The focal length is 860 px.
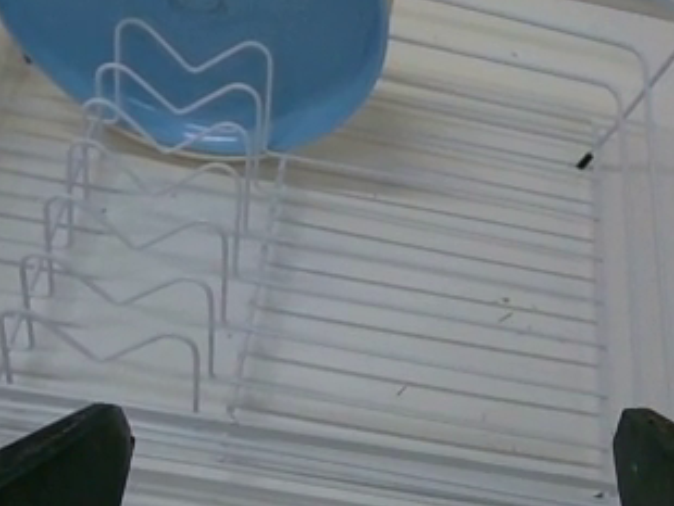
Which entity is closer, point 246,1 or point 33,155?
point 246,1

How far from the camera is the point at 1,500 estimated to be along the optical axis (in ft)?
0.356

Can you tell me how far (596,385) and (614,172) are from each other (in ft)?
0.535

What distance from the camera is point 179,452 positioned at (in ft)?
1.370

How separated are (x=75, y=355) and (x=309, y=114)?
0.178 metres

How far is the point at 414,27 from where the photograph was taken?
61.1 cm

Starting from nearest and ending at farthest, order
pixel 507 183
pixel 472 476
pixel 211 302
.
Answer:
1. pixel 472 476
2. pixel 211 302
3. pixel 507 183

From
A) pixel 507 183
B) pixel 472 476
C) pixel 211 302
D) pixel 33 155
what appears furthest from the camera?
pixel 507 183

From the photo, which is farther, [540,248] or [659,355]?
[540,248]

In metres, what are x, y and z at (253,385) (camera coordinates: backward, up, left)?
(-0.444, -0.069, 0.043)

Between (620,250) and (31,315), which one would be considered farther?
(620,250)

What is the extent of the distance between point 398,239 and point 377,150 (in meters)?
0.068

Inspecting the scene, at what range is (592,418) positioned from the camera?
1.496ft

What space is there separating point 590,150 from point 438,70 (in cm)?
11.7

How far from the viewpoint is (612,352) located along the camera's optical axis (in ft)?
1.580

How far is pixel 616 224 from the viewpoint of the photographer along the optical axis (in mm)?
535

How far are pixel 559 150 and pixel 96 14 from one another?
29.7 cm

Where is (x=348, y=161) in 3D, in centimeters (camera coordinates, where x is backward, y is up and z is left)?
(-53.5, 5.6, -0.8)

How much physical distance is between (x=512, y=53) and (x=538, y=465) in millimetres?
308

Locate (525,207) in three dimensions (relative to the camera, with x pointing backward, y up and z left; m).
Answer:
(-0.533, 0.028, -0.119)

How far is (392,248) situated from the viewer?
0.503 meters

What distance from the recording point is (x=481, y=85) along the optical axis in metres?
0.588

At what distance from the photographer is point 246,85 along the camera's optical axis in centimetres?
43.3
